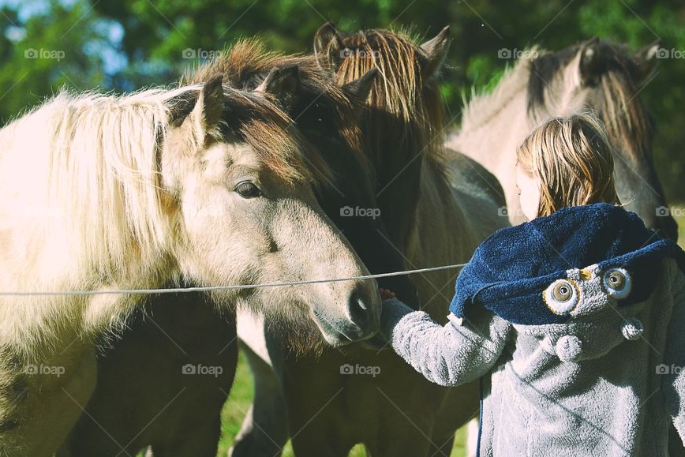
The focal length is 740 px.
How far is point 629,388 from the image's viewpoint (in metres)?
2.01

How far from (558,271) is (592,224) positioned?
0.15 m

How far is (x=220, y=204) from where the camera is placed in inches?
96.4

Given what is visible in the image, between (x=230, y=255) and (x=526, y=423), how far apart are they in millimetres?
1087

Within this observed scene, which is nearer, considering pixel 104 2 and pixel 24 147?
pixel 24 147

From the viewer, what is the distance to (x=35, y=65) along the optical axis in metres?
25.2

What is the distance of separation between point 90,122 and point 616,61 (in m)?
3.91

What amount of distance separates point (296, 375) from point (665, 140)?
1752 centimetres

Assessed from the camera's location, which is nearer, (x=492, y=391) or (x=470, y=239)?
(x=492, y=391)

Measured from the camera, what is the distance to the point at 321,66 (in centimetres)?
333

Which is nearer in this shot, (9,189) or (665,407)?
(665,407)

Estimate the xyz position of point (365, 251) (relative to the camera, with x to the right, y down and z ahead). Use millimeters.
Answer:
(95, 94, 3033)

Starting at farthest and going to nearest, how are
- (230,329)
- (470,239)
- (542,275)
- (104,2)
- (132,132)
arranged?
(104,2) → (470,239) → (230,329) → (132,132) → (542,275)

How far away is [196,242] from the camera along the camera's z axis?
2523 millimetres

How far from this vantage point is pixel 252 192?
2450 mm

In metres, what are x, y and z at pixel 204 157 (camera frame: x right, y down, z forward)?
(-0.46, -0.24, 2.45)

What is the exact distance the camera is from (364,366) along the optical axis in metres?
3.27

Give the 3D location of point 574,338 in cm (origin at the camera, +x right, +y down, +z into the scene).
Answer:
(60, 29, 193)

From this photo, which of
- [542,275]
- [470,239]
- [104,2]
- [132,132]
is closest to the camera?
[542,275]

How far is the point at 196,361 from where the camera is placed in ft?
10.3

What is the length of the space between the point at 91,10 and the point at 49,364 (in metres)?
22.3

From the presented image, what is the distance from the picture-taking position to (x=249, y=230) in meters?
2.47

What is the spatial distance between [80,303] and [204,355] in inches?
29.8
